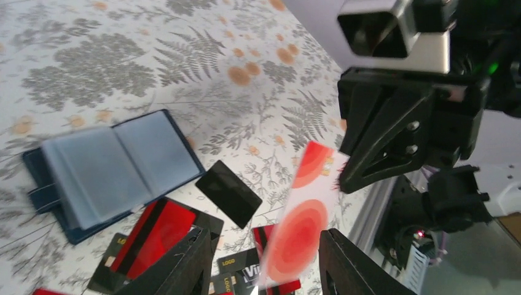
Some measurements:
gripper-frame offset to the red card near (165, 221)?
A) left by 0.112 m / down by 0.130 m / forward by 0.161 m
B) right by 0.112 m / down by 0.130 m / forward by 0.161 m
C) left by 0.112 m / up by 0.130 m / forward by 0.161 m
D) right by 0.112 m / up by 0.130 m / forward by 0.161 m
A) left by 0.112 m / down by 0.130 m / forward by 0.161 m

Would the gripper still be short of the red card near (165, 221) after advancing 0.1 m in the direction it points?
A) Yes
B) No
A) Yes

